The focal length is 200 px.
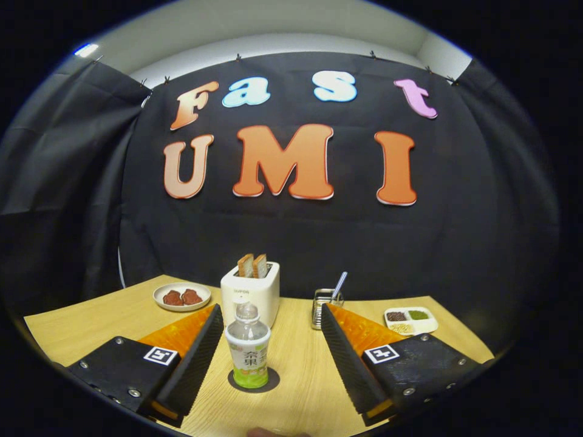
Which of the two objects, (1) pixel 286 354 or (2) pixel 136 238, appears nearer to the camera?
(1) pixel 286 354

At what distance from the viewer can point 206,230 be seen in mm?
667

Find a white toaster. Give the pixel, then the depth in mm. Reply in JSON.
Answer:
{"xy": [250, 295], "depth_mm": 380}

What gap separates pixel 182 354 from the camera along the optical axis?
0.064 m

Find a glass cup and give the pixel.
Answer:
(318, 319)

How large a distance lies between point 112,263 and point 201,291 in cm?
63.5

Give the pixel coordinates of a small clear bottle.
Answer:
(248, 352)

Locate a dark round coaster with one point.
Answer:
(271, 382)

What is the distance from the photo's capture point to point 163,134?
2.366 feet

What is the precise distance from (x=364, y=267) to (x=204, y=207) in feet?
1.930

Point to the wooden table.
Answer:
[303, 388]

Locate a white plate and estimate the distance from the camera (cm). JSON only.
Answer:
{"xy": [182, 297], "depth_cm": 50.2}

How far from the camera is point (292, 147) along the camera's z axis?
1.922 ft

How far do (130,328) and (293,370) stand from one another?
0.400 m

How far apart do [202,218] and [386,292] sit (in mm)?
703

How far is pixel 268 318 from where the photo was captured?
0.397 m

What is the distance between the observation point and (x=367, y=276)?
566 millimetres

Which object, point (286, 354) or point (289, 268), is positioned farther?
point (289, 268)

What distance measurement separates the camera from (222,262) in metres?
0.660

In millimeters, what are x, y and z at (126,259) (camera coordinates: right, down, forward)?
(-868, 242, 761)

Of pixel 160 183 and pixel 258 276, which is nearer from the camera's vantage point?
pixel 258 276

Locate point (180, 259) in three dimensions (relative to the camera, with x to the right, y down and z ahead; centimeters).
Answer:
(-44.5, 18.8, 69.9)

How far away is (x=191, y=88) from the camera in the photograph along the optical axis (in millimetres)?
709
